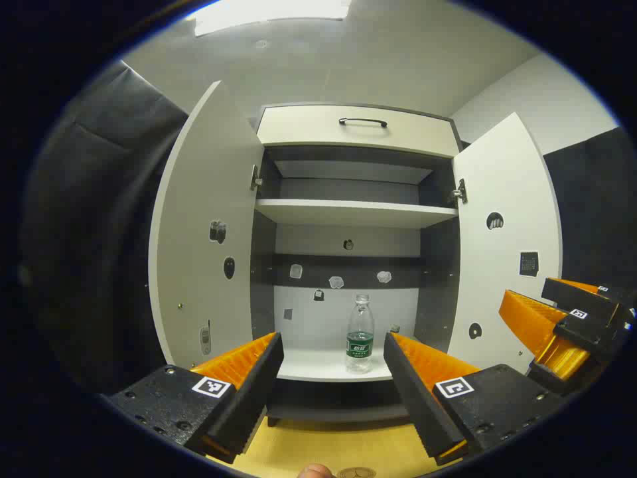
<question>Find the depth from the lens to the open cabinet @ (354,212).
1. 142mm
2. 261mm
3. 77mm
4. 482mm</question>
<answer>4</answer>
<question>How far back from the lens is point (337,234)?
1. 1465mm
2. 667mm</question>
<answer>2</answer>
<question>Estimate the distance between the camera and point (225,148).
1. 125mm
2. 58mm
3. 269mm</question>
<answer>3</answer>
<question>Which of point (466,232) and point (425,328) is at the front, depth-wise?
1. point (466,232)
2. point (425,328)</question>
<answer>1</answer>
